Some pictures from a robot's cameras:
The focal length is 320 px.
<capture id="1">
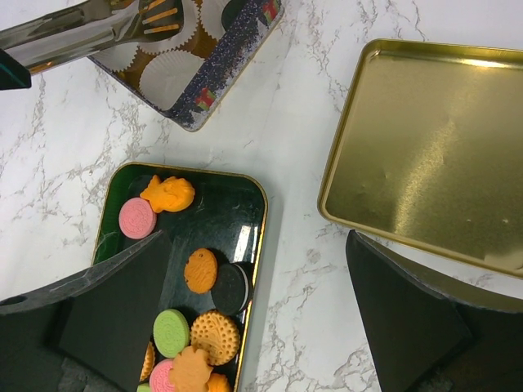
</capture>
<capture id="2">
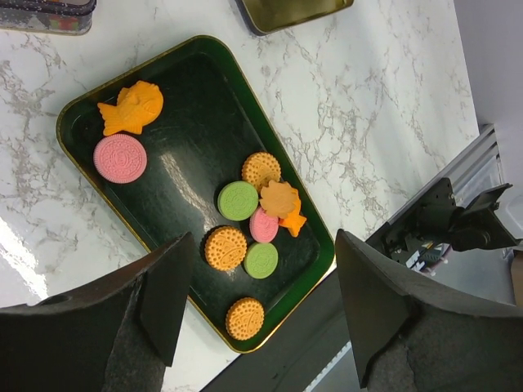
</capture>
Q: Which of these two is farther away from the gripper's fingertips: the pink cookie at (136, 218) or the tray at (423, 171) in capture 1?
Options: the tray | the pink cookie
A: the pink cookie
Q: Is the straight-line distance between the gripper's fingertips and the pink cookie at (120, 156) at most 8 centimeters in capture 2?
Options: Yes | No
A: No
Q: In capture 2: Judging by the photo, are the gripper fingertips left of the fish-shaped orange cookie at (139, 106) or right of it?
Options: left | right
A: right
